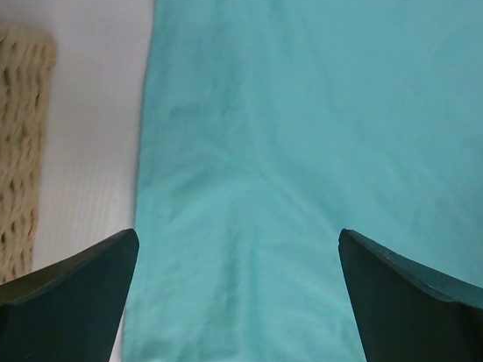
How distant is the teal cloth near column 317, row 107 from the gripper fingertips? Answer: 0.187 m, roughly.
